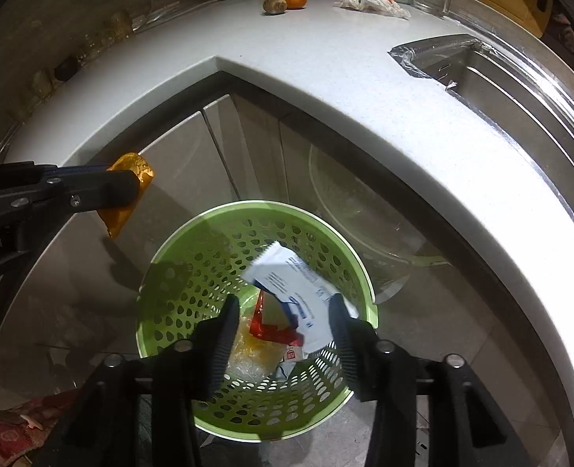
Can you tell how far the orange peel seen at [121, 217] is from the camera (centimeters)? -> 10.4
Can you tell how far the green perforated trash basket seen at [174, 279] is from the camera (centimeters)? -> 29.4
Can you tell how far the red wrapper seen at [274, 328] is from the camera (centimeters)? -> 38.9
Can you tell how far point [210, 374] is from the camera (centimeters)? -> 6.8
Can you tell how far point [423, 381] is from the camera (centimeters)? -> 6.1
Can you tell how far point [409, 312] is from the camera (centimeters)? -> 23.4
